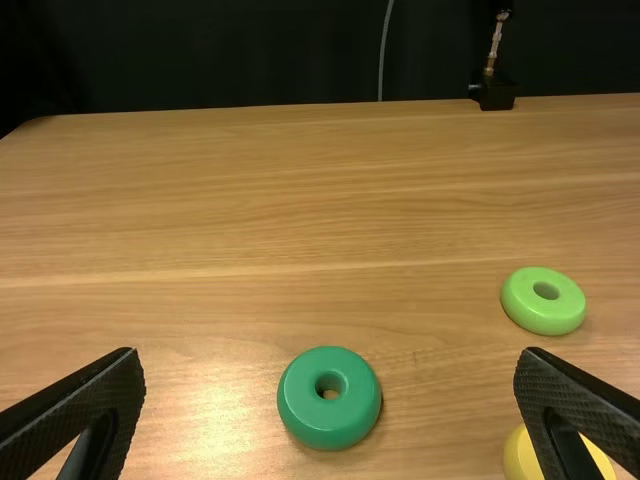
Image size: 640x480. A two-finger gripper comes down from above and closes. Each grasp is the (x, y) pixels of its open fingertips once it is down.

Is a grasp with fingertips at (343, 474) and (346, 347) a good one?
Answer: Yes

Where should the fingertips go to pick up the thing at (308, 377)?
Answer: [[261, 403], [396, 400]]

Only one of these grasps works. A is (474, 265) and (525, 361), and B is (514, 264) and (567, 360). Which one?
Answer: B

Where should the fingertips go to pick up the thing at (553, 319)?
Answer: [[486, 283], [596, 333]]

